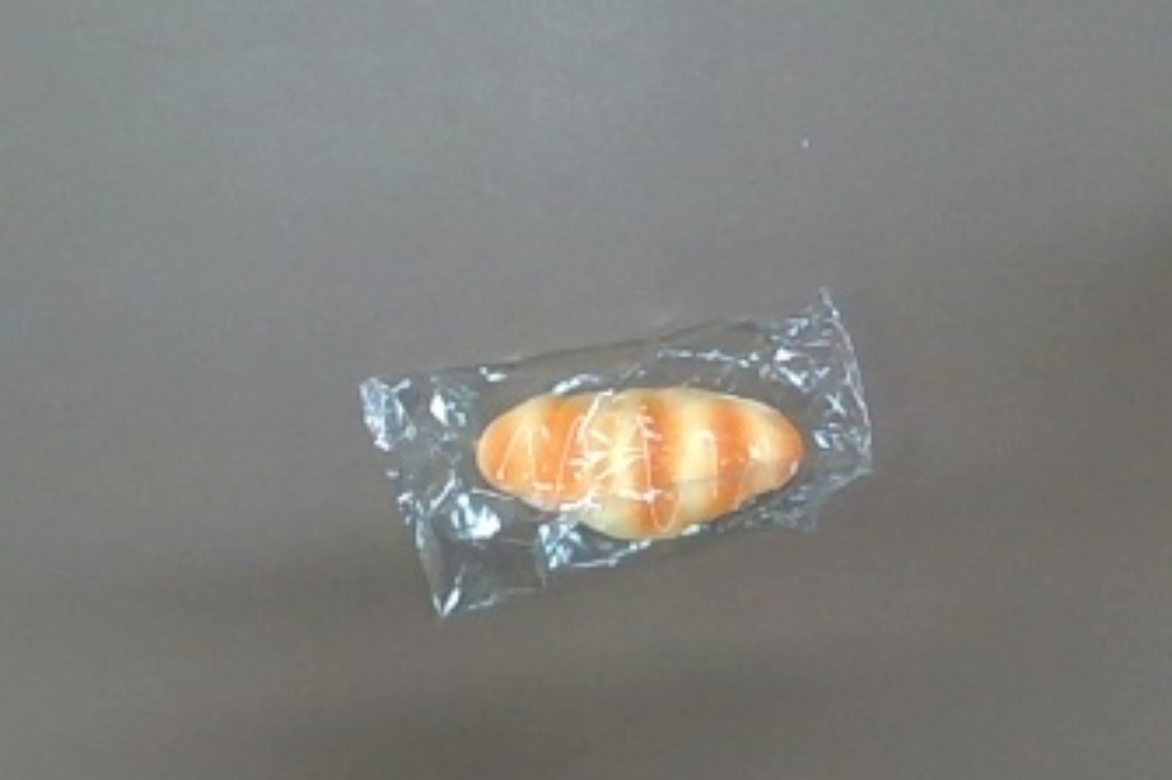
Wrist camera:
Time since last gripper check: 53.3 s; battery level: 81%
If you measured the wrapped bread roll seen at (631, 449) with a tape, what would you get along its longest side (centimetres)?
13.6 cm.
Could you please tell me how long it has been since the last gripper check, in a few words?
53.3 s
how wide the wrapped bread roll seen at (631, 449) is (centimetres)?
6.3 cm.
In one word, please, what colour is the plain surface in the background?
Grey
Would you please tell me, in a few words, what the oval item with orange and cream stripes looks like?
A bread roll, possibly a toy
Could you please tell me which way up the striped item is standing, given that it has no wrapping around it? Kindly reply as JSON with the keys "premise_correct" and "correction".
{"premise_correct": false, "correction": "The striped item is wrapped in clear plastic, and it is lying flat."}
